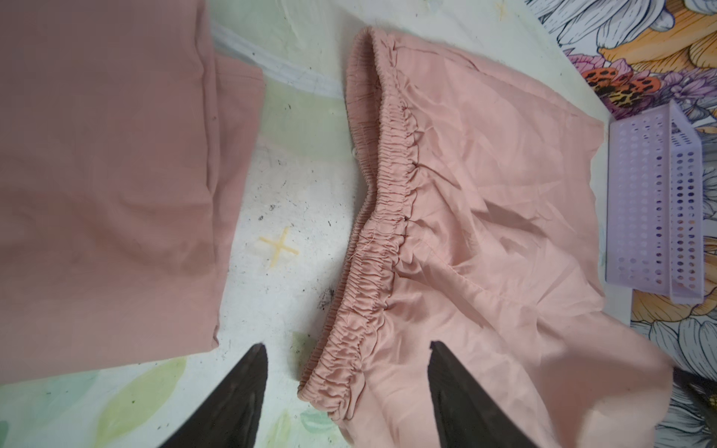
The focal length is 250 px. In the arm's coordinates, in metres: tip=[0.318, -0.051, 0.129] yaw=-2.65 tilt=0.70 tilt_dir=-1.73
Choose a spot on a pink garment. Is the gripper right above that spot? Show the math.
Pink garment: pixel (130, 114)
Where the gripper would land: (278, 294)
Error right in the picture ≈ -0.088 m
Error up in the picture ≈ 0.105 m
Picture right, in the arm's axes = (cos(yaw), sin(yaw)) = (cos(-2.65), sin(-2.65)) = (-0.882, -0.472)
Picture up, in the arm's axes = (-sin(yaw), cos(yaw)) = (0.472, -0.882)
Move = error right * picture right + error up * picture up = -0.088 * (-0.882, -0.472) + 0.105 * (0.472, -0.882) = (0.127, -0.051) m
New position = tip + move = (0.318, -0.051) + (0.127, -0.051) = (0.445, -0.102) m
Distance to move = sqrt(0.127^2 + (-0.051)^2) = 0.137 m
Lined up (within 0.02 m)? 0.137 >= 0.02, so no
